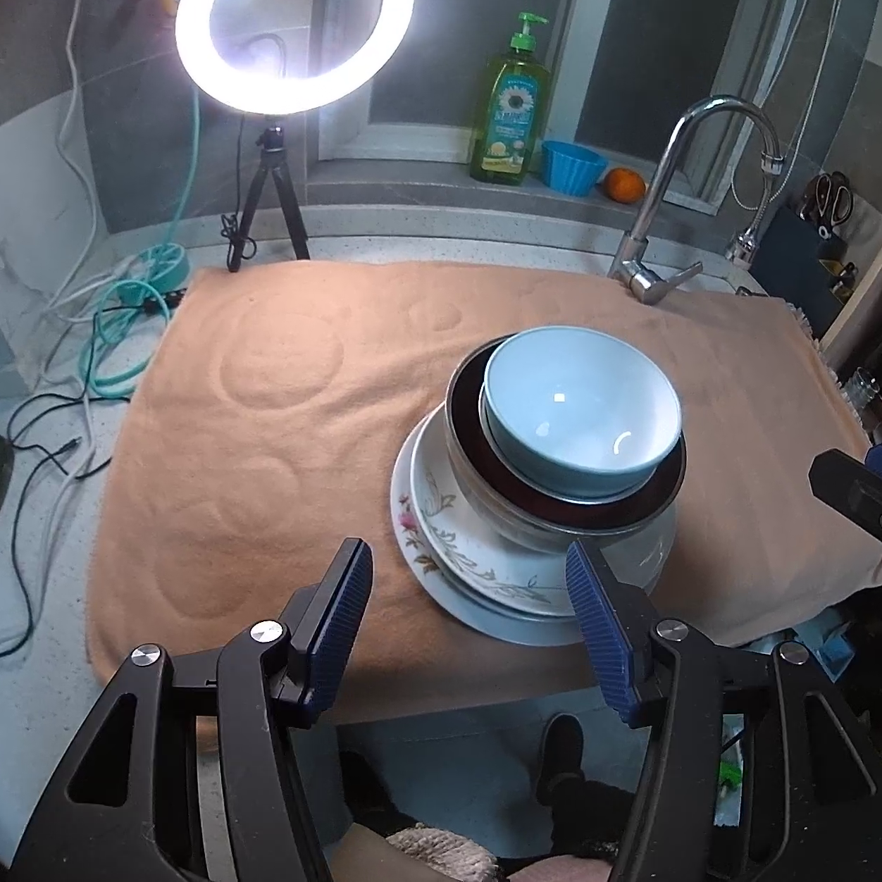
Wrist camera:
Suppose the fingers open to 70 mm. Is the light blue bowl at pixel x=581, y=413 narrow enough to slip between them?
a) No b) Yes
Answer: a) No
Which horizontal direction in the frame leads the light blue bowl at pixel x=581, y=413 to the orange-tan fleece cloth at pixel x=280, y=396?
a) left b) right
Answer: a) left
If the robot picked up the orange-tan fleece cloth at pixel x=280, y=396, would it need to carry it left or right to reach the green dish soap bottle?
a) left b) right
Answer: b) right
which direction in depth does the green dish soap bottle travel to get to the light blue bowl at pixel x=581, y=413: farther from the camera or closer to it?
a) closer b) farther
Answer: a) closer
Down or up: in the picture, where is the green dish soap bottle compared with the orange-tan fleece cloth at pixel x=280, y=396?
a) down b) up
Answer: b) up
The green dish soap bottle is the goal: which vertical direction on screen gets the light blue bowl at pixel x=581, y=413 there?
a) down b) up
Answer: b) up
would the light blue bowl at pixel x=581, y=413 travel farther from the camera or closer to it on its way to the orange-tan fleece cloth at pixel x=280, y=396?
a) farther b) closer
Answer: a) farther
